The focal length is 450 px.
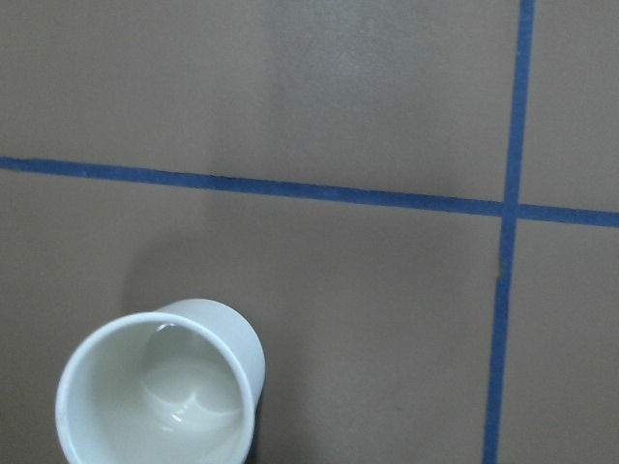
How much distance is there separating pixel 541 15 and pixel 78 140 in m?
0.320

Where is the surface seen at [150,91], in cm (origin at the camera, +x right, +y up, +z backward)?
(-10.7, 9.3, -29.9)

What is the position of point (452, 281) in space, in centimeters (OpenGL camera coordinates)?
(9.4, -3.4, -29.7)

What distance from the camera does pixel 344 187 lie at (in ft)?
0.978

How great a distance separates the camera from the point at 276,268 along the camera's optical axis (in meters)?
0.297

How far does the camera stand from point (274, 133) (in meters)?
0.298

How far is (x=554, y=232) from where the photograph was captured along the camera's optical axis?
297mm

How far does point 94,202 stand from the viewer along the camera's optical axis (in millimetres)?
298

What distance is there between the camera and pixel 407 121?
0.978 ft

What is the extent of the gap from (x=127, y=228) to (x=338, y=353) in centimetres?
16.3

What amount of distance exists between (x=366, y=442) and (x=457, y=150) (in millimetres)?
203

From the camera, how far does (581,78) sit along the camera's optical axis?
29.8cm

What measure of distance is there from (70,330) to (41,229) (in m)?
0.070

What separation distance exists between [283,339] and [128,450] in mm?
110

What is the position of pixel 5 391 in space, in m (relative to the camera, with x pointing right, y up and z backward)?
(-0.204, -0.107, -0.297)

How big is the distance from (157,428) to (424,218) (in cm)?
21.7

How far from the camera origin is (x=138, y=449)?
0.259 meters

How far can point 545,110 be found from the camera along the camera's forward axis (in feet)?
0.977
